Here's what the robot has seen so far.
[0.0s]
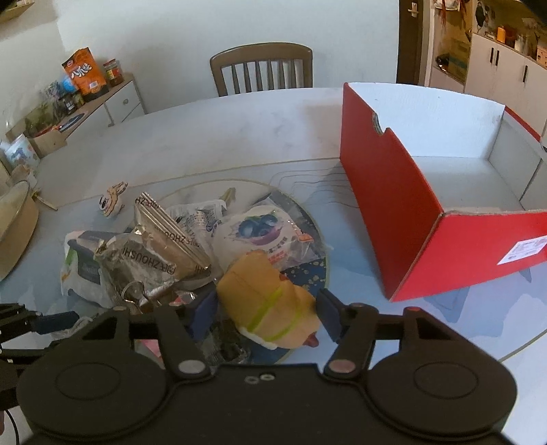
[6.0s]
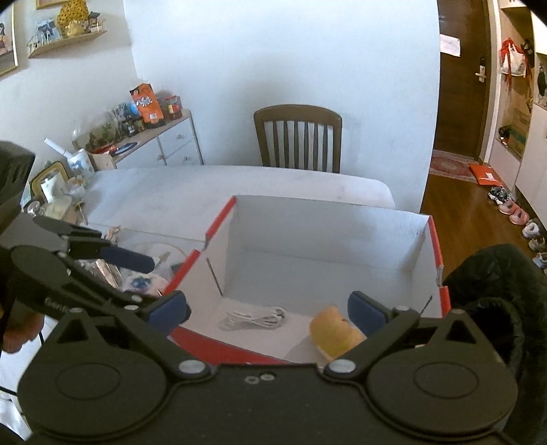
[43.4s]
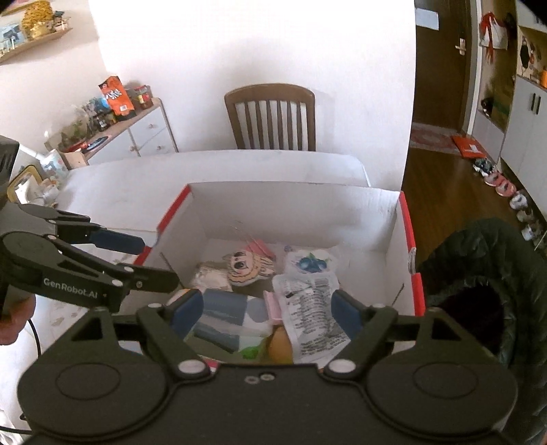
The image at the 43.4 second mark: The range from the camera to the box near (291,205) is 31.6 cm.
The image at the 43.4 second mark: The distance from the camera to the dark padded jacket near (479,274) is 33.1 cm.
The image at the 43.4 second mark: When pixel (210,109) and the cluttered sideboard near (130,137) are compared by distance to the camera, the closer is the cluttered sideboard near (130,137).
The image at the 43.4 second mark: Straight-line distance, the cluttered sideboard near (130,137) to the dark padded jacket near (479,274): 134.6 cm.
